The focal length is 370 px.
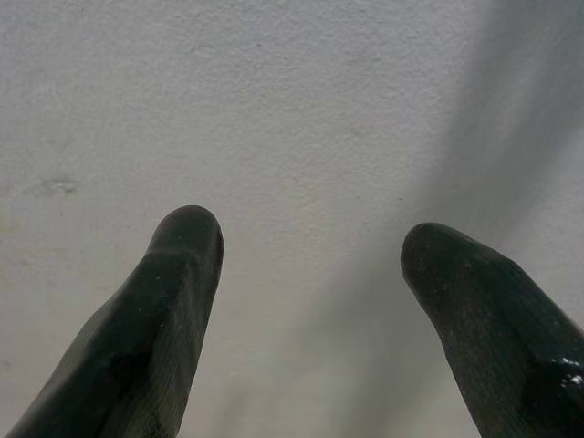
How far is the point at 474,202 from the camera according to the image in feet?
0.80

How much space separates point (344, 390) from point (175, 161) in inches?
13.48

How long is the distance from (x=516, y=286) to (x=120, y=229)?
0.26 metres

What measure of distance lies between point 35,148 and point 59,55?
0.218 ft

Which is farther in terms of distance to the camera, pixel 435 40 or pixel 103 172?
pixel 103 172

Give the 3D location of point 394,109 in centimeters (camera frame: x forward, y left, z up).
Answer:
(20.1, -5.4, 5.9)

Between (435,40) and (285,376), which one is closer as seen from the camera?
(435,40)

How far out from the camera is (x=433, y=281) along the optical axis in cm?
9.0

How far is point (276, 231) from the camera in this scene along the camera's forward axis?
264 millimetres

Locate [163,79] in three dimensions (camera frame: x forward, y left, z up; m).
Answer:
(0.191, 0.068, 0.071)

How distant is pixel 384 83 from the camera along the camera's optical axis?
0.19 meters

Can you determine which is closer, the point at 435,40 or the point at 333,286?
the point at 435,40

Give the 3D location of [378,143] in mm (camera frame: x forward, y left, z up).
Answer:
(216, -48, 43)

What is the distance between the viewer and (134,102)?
0.655 ft

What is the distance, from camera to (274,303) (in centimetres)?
31.9

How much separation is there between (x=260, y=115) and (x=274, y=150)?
0.02 metres

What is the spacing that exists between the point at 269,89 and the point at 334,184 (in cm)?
7.3

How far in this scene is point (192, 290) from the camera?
7.2cm

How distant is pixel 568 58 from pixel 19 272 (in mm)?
396

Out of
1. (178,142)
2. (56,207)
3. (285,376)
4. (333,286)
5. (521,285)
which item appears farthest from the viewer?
(285,376)

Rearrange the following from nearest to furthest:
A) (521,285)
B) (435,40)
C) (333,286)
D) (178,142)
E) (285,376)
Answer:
(521,285), (435,40), (178,142), (333,286), (285,376)

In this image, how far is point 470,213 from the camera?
0.819 ft

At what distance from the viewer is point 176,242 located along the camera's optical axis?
80 millimetres
